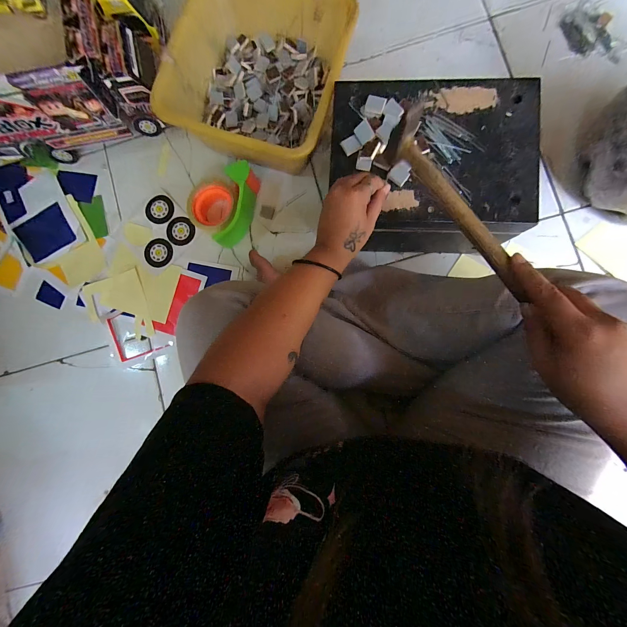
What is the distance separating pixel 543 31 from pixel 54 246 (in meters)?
1.07

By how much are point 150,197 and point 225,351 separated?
0.47m

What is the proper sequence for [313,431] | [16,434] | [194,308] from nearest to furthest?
[194,308] < [313,431] < [16,434]

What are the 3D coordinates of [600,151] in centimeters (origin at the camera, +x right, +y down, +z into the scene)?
(43.8, -24.8, 40.9)

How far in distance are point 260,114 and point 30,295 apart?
57.8 cm

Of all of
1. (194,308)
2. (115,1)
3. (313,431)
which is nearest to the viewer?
(194,308)

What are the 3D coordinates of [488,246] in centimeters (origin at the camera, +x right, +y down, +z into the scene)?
(15.6, -5.9, 23.8)

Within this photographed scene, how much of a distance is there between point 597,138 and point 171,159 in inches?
28.92

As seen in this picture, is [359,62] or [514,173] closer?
[514,173]

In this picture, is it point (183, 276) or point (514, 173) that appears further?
point (183, 276)

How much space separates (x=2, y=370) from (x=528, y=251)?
104.9 cm

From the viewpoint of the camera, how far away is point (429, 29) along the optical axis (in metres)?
0.52

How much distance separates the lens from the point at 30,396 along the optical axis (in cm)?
51.2

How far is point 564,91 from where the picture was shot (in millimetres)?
491

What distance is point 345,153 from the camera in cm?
37.8

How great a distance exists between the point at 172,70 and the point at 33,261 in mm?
465

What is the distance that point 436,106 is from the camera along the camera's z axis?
0.37 metres

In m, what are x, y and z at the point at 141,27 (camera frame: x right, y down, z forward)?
(-0.311, -0.515, 0.482)

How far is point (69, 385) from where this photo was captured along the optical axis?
0.54 metres

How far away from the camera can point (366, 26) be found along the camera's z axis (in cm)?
54.9

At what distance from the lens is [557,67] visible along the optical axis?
0.49 meters

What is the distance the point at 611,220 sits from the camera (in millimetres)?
466

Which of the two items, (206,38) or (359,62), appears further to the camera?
(359,62)
